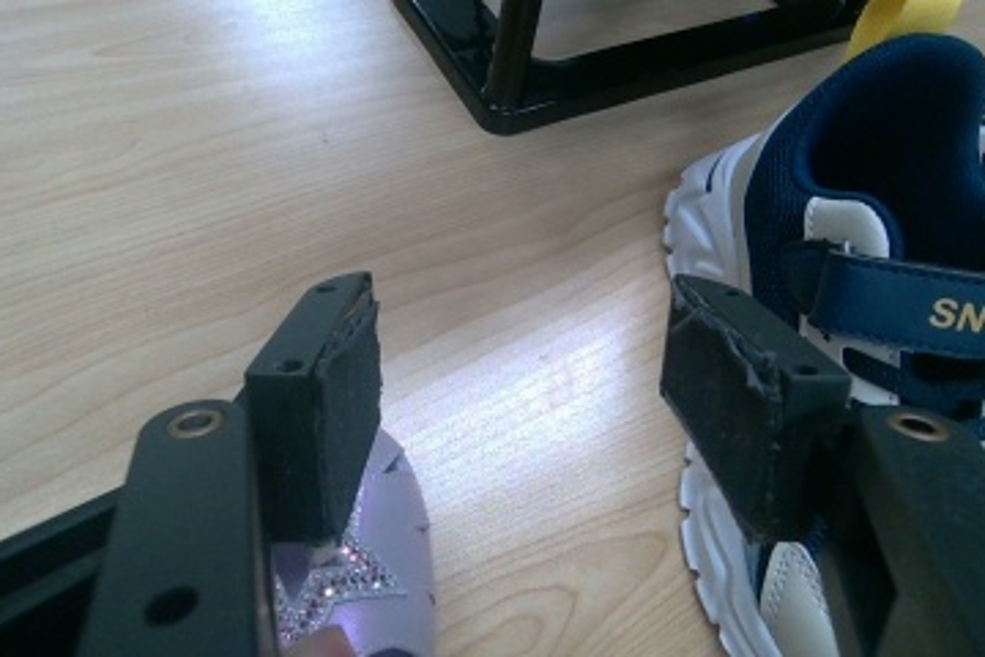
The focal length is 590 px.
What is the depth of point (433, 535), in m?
0.187
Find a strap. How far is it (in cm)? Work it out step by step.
Position in the image: (912, 307)
Opposite edges: (914, 348), (925, 266)
Apparent size = √((925 - 914)² + (348 - 266)²) = 83 px
Actual size ≈ 2.0 cm
Depth = focal length × actual size / apparent size = 590 × 2.0 / 83 = 14.2 cm
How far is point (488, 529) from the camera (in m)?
0.190
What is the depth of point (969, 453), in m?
0.066
